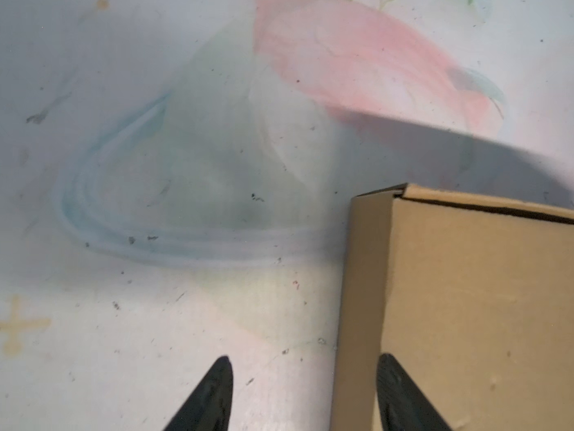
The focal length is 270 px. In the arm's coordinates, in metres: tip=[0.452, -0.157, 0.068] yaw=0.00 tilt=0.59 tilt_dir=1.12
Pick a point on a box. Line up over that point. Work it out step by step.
Box: pixel (494, 290)
Spot straight below the gripper: (269, 315)
Offset right in the picture: about 0.092 m
Offset up in the picture: about 0.017 m
Picture right, in the arm's axes = (cos(yaw), sin(yaw)) = (cos(0.00), sin(0.00)) = (1.000, 0.000)
Picture up, in the arm's axes = (-sin(yaw), cos(yaw)) = (0.000, 1.000)
Move = offset right * picture right + offset up * picture up = 0.092 * (1.000, 0.000) + 0.017 * (0.000, 1.000) = (0.092, 0.017) m
New position = tip + move = (0.452, -0.157) + (0.092, 0.017) = (0.544, -0.140) m
Length of the move = sqrt(0.092^2 + 0.017^2) = 0.094 m
Lined up before moving (within 0.02 m)? 0.094 >= 0.02, so no
